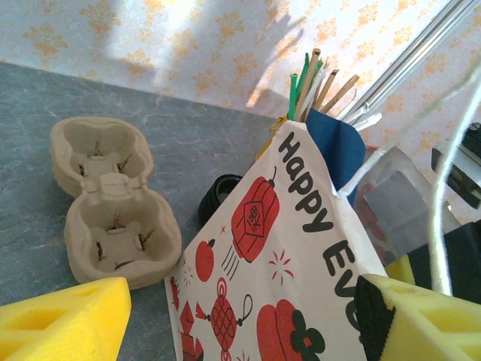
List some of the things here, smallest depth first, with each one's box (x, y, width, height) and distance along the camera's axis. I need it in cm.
dark blue object: [408, 220, 73, 85], 14.8 cm
white paper gift bag: [165, 122, 220, 239], 18.0 cm
dark blue object: [306, 109, 60, 96], 18.2 cm
cardboard cup holder: [50, 117, 132, 173], 33.3 cm
wooden stick: [295, 48, 26, 73], 48.4 cm
green stick: [288, 74, 10, 46], 49.1 cm

